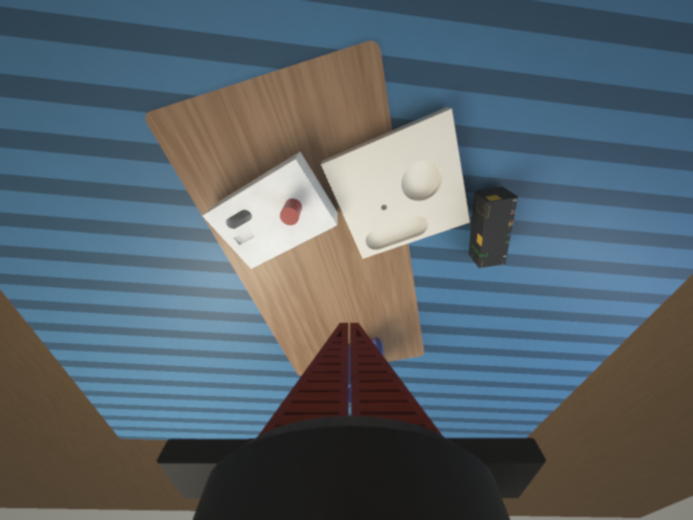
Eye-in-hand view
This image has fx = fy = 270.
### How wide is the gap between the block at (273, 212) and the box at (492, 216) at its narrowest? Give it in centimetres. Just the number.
17

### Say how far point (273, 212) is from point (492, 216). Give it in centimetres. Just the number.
25

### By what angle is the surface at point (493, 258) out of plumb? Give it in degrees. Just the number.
90

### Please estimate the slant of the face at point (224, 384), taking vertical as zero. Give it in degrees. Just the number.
90

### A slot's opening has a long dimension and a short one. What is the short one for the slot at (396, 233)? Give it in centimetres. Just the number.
3

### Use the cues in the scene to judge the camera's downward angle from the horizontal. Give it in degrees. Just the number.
56

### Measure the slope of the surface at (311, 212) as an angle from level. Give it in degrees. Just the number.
0

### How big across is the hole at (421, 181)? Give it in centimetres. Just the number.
5

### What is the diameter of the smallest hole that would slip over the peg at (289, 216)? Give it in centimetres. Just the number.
2

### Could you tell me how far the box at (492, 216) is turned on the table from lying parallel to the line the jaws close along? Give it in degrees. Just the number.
81

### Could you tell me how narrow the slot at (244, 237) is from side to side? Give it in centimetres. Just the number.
1

